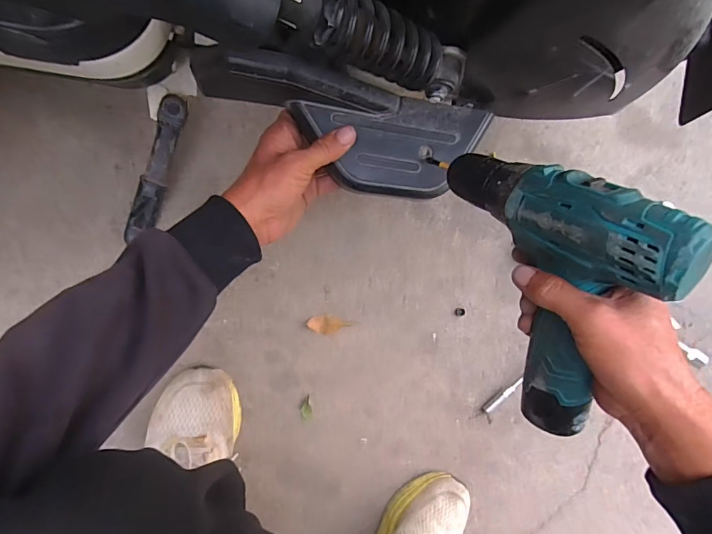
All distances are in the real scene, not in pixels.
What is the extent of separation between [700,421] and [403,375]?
15.29 inches

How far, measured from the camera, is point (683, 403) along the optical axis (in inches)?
9.52

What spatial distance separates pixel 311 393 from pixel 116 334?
0.337 metres

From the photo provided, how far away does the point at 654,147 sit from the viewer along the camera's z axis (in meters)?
0.647

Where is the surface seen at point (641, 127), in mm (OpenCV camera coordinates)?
(434, -213, 641)

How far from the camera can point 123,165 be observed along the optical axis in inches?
20.68

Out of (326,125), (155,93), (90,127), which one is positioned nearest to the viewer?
(326,125)

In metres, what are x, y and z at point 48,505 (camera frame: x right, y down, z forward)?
(-0.136, 0.105, 0.186)

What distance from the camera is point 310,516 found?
57.9cm

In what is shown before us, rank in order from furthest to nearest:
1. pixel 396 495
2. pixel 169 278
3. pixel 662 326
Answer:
pixel 396 495 → pixel 169 278 → pixel 662 326

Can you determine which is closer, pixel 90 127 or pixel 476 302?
pixel 90 127

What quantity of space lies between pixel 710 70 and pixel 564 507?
60.3 centimetres

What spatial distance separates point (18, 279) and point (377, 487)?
0.536m

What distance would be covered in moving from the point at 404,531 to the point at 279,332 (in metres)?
0.306

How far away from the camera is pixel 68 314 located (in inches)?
10.74

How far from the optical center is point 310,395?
0.578 metres

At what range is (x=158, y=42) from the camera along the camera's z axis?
0.341 metres

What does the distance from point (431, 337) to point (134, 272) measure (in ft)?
1.355

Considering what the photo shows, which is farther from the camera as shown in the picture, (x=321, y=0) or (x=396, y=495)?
(x=396, y=495)

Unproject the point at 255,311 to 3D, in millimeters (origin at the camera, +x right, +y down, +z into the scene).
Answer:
(-133, 59, 561)

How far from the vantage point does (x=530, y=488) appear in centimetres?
63.5

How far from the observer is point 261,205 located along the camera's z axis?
35.6 cm

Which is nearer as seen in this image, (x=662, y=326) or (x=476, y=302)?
(x=662, y=326)
